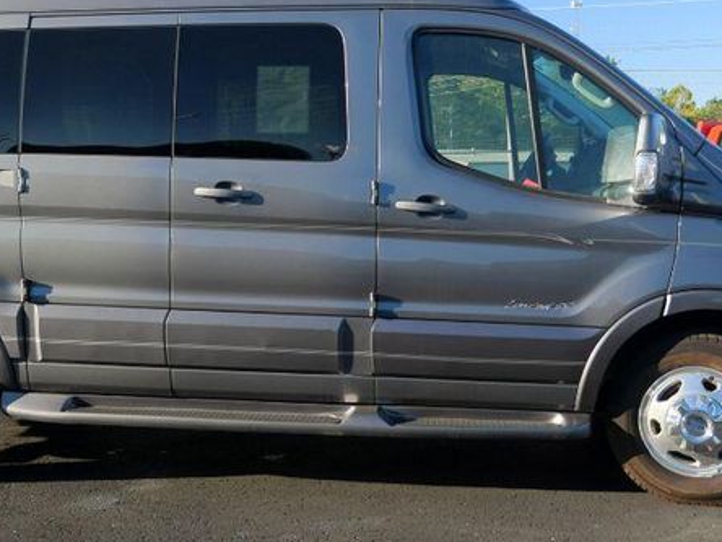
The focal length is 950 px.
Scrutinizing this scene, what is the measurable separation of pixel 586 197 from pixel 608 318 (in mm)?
528

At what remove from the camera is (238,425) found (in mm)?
4219

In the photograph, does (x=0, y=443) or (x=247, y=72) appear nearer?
(x=247, y=72)

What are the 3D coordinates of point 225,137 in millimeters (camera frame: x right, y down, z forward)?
(-612, -600, 4241)

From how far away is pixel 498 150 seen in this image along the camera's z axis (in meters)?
4.23

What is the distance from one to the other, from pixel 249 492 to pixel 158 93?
74.9 inches

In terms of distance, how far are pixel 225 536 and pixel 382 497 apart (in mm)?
822

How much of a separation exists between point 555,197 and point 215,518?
2.03 metres

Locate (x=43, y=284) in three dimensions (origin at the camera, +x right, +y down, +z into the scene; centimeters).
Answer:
(-147, 6, 430)

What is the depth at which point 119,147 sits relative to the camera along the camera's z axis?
4268mm

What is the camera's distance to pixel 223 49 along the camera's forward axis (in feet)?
14.0

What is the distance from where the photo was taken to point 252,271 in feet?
13.7

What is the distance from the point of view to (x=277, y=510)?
4.22 meters

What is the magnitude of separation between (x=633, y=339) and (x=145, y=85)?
2.47 metres

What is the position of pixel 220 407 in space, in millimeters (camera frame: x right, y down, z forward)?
(-649, 628, 4335)

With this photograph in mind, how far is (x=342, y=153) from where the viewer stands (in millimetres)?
4168

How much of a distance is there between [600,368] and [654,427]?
383 millimetres

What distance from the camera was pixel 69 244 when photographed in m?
4.25

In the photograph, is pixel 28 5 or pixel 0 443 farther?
pixel 0 443

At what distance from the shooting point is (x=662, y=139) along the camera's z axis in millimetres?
4059
